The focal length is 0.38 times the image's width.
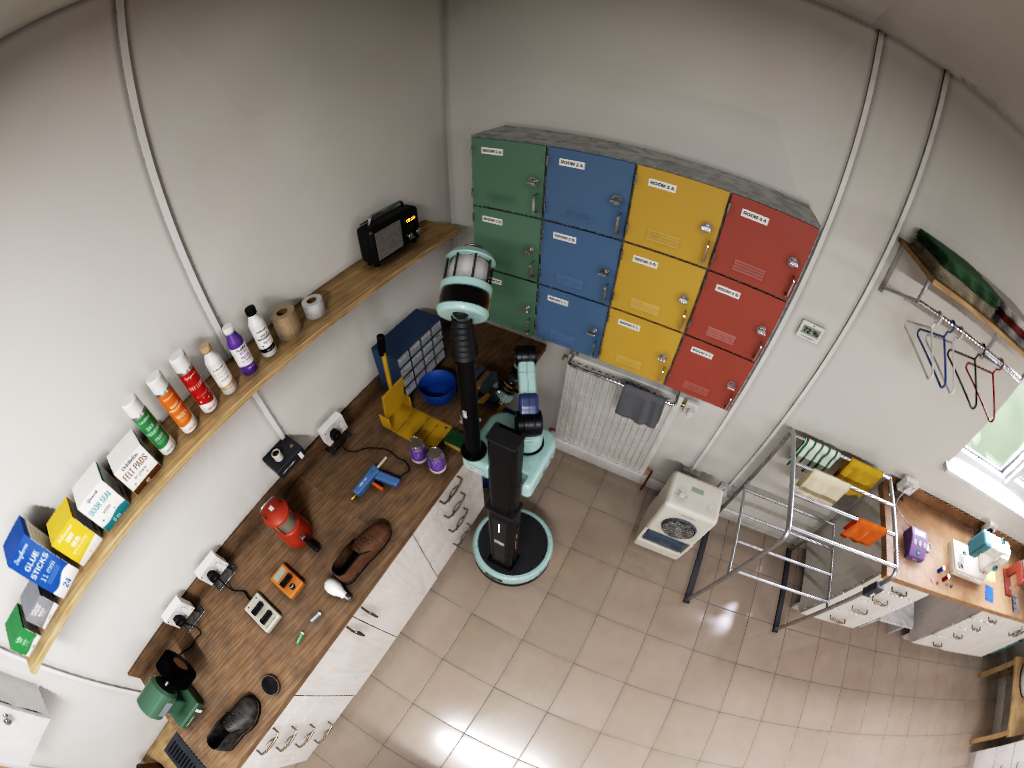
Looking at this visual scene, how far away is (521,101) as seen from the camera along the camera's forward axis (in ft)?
4.00

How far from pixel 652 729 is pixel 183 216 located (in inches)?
109.16

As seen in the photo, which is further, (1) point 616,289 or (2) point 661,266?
(1) point 616,289

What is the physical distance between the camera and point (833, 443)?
1.46 metres

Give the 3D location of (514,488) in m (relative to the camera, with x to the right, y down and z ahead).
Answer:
(0.008, 0.333, 1.215)

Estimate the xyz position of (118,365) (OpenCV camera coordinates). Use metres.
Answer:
(-1.001, -0.047, 0.634)

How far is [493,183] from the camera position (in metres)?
1.26

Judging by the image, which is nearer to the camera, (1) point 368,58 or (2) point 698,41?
(2) point 698,41

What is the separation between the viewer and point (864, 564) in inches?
49.07

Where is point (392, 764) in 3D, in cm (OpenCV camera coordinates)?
(-59.2, 188.5, 121.5)

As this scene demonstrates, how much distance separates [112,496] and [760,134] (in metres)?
2.11

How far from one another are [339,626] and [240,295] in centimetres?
109.8

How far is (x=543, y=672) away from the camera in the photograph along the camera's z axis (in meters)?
1.62

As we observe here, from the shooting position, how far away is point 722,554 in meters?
2.03

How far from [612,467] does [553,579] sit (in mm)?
820

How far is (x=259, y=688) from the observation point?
0.83m

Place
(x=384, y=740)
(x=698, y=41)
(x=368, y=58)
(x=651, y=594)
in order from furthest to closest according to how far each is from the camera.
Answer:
(x=651, y=594) → (x=384, y=740) → (x=368, y=58) → (x=698, y=41)

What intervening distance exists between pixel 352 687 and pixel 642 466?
1954mm

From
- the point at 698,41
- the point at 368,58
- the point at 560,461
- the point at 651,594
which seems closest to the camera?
the point at 698,41

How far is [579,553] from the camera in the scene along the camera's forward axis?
2085 millimetres

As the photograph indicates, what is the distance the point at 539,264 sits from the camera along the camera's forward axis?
1419 millimetres

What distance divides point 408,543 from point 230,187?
1346 mm

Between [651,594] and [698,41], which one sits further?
[651,594]
